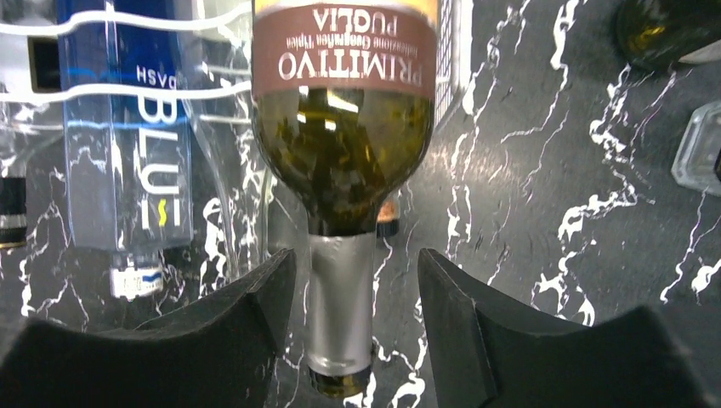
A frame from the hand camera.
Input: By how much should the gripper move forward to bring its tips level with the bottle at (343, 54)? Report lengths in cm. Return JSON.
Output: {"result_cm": 2.7}
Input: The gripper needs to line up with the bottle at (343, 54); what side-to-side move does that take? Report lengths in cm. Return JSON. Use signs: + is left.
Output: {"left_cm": 0.3}
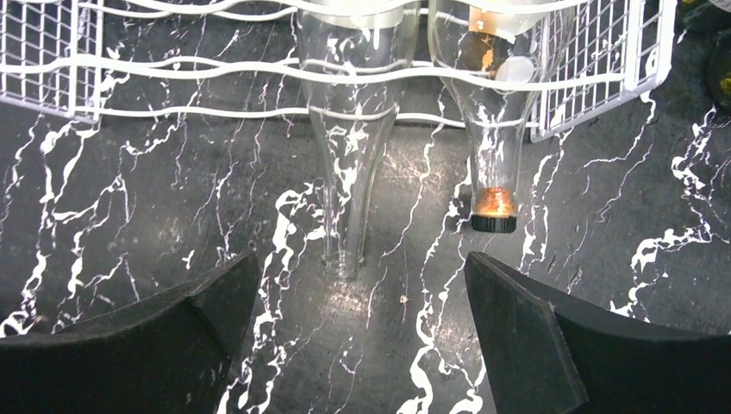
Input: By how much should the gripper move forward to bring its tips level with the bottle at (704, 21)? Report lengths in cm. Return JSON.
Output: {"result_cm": 20.0}
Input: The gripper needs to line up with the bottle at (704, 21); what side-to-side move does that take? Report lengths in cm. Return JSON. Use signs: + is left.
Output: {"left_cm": -25.6}
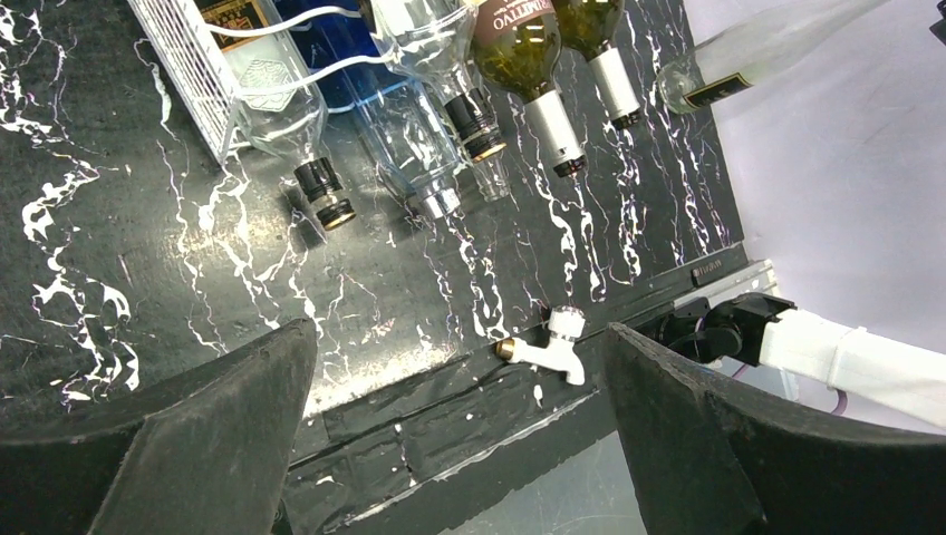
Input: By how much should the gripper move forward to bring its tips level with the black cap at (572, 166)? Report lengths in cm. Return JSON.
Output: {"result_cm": 24.1}
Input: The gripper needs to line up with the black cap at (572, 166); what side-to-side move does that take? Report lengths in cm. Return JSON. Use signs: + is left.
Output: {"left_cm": -9.2}
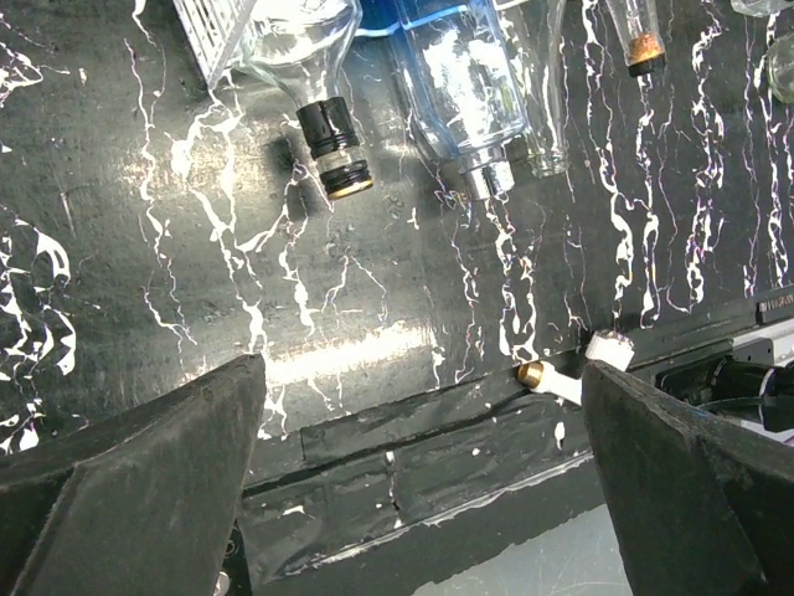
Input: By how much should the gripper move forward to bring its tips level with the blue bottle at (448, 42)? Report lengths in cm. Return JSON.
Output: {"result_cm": 24.6}
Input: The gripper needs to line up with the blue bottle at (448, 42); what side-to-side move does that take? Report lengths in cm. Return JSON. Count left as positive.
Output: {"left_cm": -1.4}
